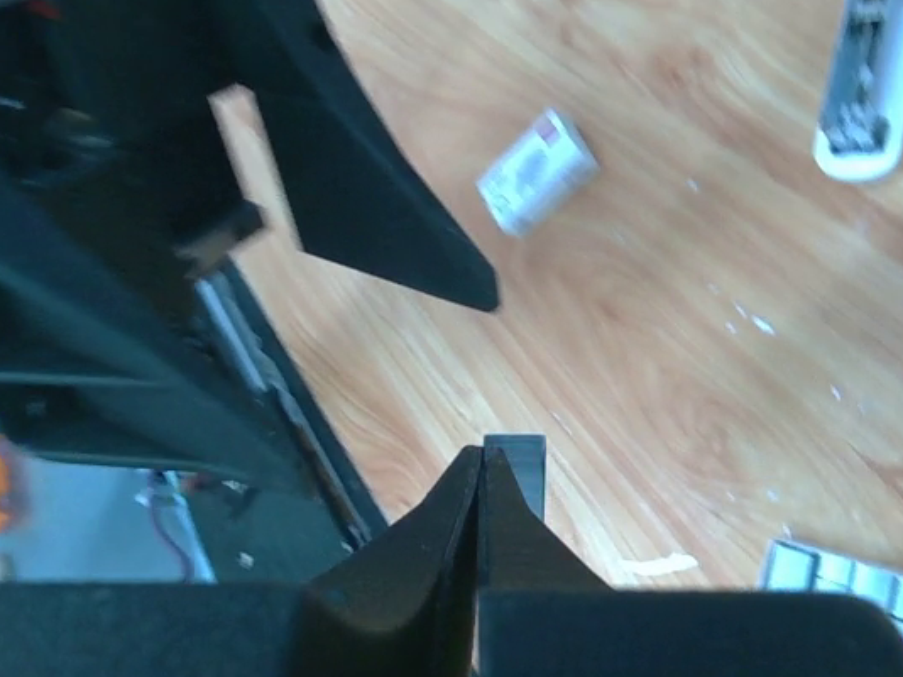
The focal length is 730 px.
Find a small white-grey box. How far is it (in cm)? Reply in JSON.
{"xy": [535, 171], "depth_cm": 34.8}
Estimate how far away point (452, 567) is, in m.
0.086
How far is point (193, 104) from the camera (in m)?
0.186
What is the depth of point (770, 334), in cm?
28.5
